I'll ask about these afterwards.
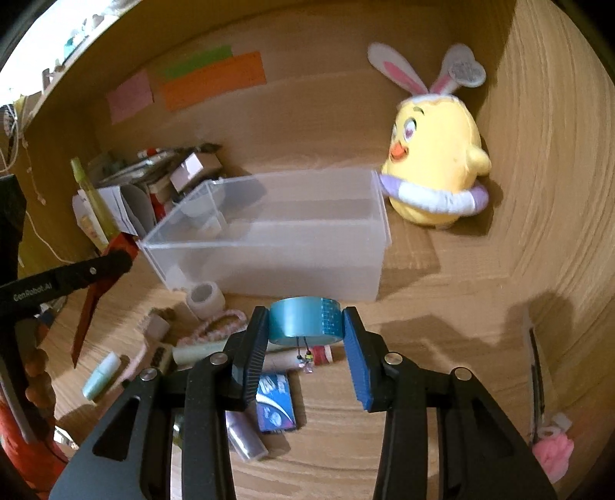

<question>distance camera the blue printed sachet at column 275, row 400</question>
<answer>6.0 inches.</answer>
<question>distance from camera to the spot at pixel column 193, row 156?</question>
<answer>13.6 inches.</answer>
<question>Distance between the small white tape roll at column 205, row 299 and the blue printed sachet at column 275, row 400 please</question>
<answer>5.4 inches.</answer>
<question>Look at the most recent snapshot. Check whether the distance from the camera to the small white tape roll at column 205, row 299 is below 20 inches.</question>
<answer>Yes.</answer>
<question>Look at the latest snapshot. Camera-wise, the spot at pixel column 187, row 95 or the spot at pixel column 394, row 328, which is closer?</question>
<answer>The spot at pixel column 394, row 328.</answer>
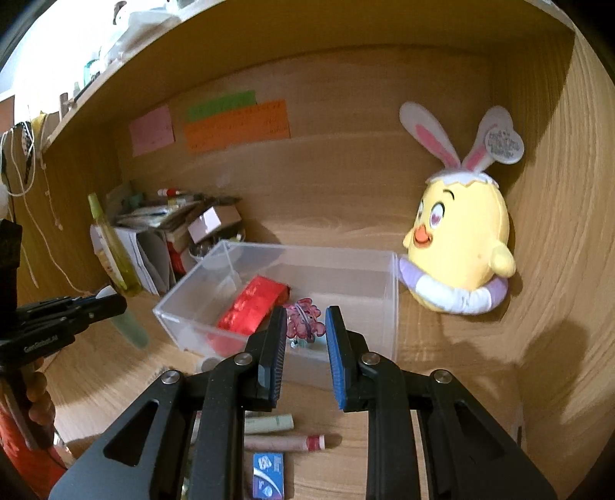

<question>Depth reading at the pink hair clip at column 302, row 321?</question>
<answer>5.1 inches.</answer>
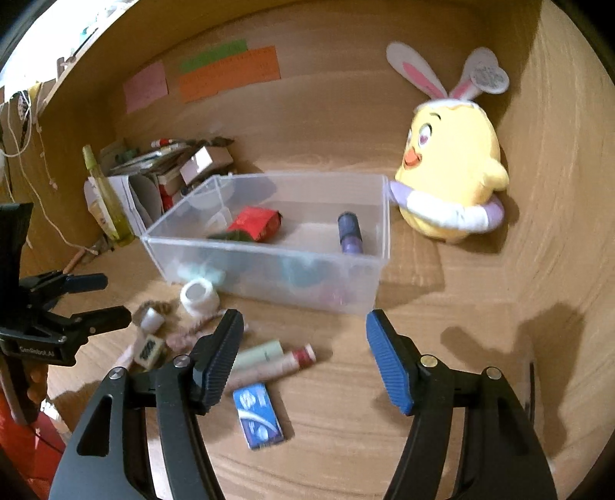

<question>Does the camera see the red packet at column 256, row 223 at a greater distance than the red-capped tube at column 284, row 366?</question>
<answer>Yes.</answer>
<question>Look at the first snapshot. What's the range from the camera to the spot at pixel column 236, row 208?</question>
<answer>14.3 inches.</answer>
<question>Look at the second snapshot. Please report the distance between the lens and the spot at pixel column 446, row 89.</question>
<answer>9.0 inches.</answer>
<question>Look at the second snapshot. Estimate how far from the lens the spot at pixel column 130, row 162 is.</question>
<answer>17.2 inches.</answer>
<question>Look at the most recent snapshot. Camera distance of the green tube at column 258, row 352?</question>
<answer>7.1 inches.</answer>
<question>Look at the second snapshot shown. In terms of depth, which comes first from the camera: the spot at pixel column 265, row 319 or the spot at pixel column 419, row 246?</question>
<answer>The spot at pixel column 419, row 246.</answer>
